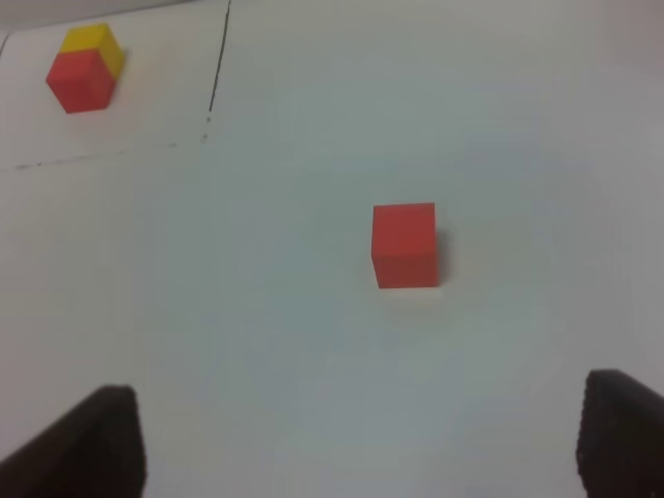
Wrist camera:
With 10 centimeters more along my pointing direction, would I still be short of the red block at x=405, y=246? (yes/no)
yes
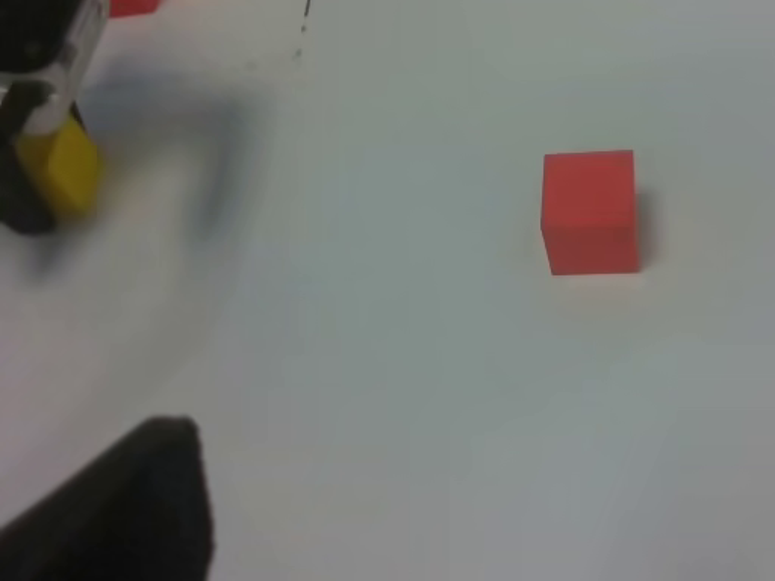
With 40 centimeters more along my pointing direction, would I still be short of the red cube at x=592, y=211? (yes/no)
no
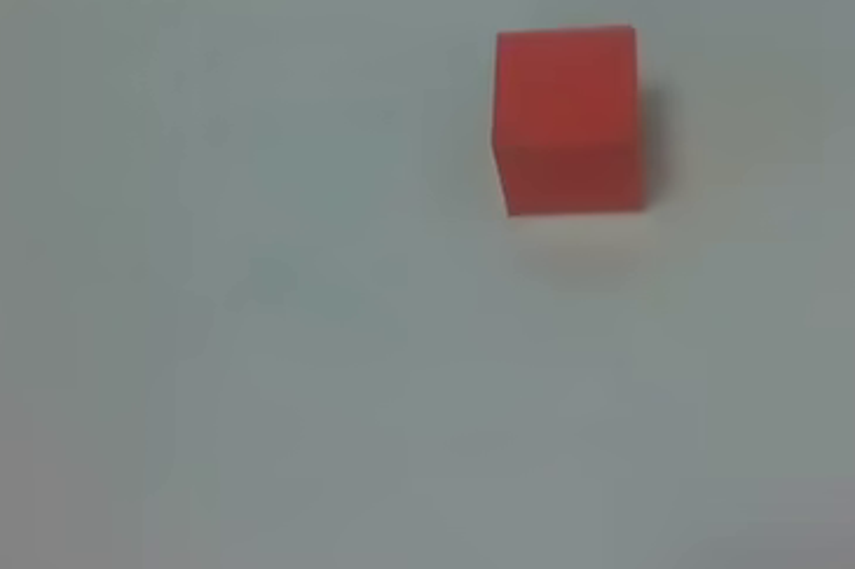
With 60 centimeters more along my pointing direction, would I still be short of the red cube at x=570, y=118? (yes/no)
no
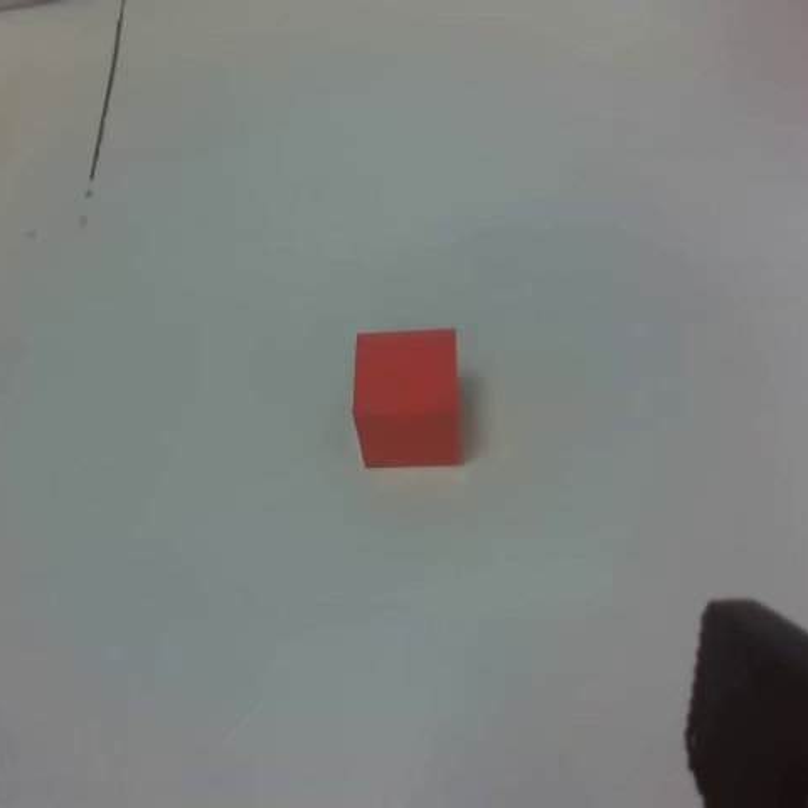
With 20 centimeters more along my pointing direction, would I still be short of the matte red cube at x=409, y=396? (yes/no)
yes
